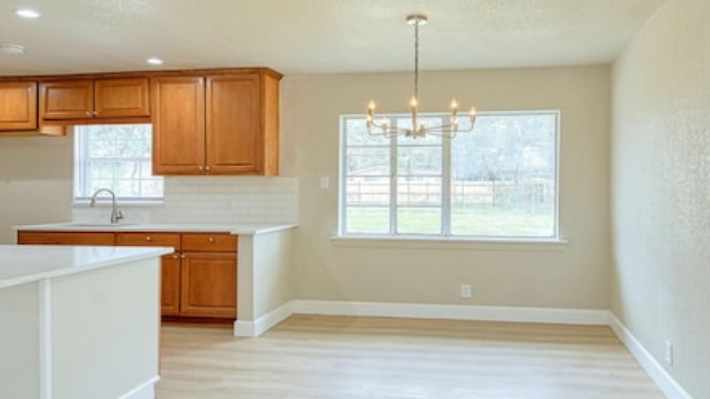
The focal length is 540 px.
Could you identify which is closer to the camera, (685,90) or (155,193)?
(685,90)

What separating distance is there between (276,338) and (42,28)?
280 centimetres

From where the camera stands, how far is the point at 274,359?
399 centimetres

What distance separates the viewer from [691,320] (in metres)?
2.64

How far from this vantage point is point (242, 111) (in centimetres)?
508

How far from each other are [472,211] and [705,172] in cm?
267

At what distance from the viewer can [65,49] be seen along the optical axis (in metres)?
4.50

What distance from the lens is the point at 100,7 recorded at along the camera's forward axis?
3442 millimetres

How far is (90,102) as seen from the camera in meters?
5.44

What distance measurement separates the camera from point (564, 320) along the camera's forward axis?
15.5ft

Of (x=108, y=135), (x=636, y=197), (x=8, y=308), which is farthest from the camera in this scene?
(x=108, y=135)

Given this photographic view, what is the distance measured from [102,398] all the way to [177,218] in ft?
9.32

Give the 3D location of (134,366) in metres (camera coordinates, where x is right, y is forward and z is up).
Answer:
(-1.20, 3.18, -0.92)

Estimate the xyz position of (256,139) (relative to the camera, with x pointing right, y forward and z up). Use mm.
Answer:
(-874, 5049, 551)

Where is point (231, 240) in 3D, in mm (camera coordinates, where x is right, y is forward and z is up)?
(-1027, 4739, -343)

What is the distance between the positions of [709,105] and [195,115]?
4213mm

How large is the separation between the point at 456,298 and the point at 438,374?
1524 millimetres

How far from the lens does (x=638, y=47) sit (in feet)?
11.7

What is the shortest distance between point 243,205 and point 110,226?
1.23 metres

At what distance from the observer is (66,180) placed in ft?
19.2

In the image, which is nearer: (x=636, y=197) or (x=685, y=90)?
(x=685, y=90)

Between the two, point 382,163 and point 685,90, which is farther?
point 382,163

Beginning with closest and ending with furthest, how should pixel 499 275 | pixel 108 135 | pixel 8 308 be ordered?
pixel 8 308 → pixel 499 275 → pixel 108 135
